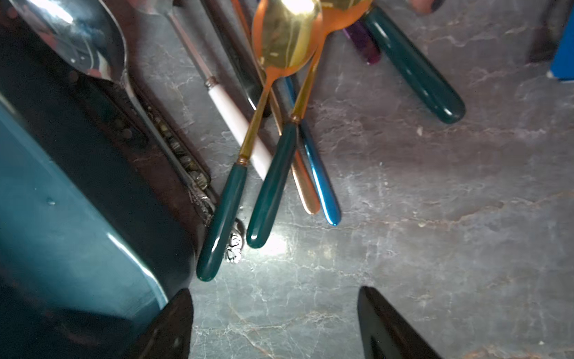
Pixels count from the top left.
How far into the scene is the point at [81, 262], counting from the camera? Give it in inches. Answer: Estimated at 7.2 in.
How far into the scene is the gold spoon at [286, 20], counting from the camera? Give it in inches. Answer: Estimated at 5.0 in.
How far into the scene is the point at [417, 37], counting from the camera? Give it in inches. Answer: Estimated at 6.0 in.
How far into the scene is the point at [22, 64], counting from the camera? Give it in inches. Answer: Estimated at 4.8 in.
